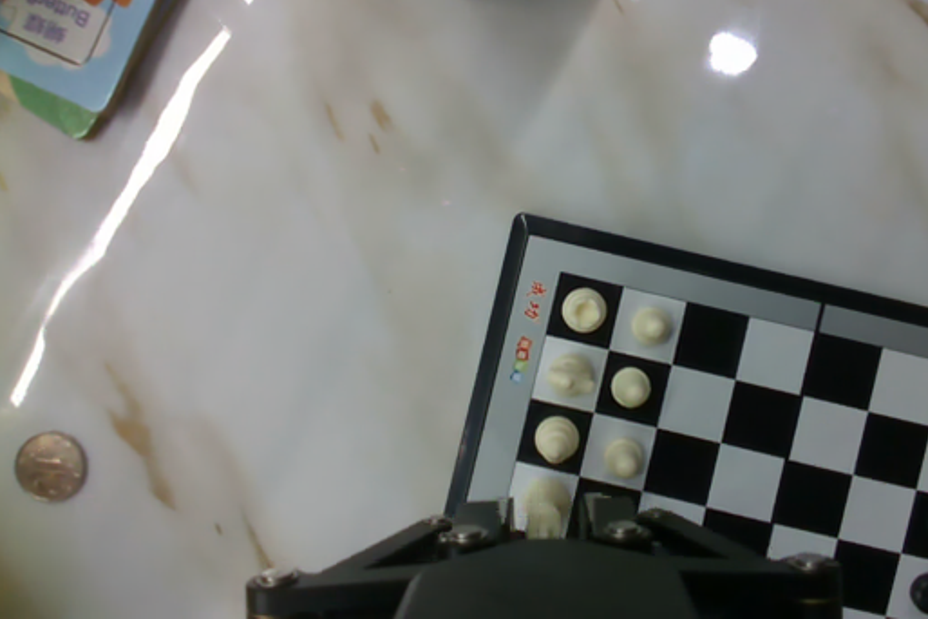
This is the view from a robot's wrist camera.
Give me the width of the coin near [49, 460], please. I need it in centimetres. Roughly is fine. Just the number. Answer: 3
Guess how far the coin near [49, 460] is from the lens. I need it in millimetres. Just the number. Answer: 294
